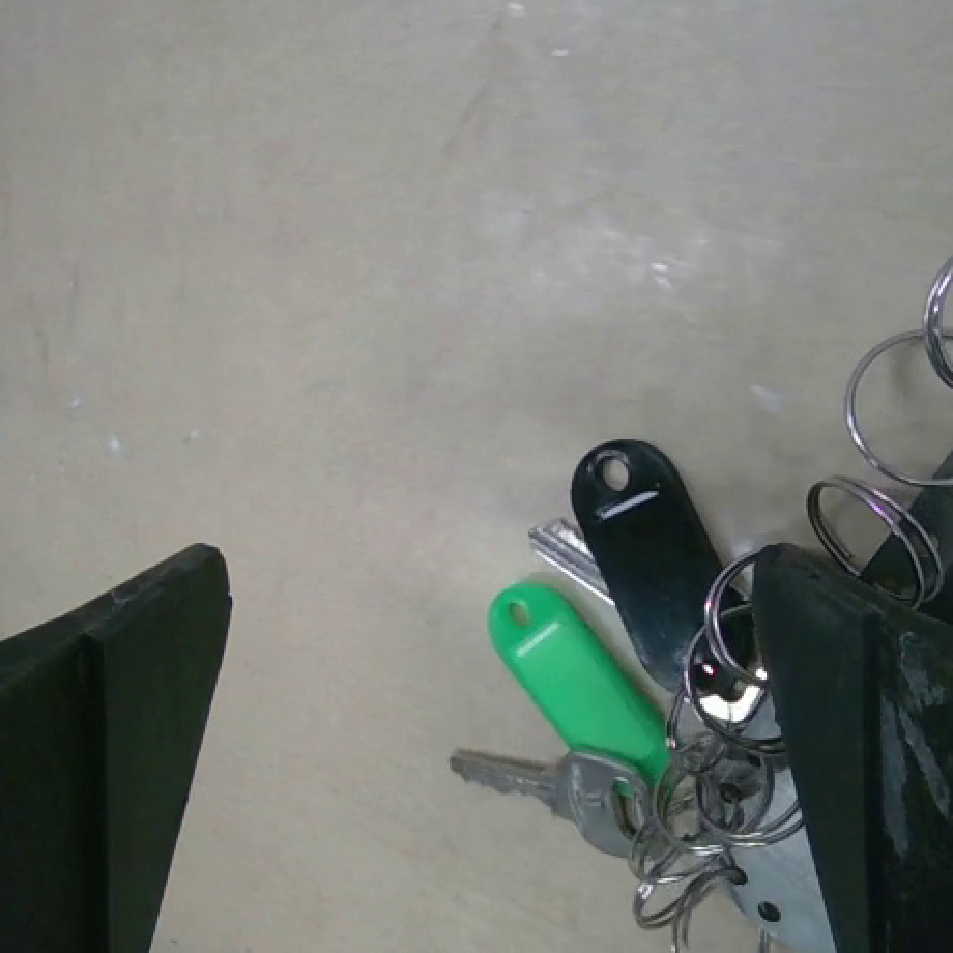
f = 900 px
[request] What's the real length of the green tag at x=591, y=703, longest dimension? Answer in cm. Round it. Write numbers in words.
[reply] five centimetres
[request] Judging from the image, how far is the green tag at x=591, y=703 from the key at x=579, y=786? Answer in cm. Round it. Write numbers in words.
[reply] two centimetres
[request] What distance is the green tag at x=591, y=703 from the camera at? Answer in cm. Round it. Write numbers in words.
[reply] seventeen centimetres
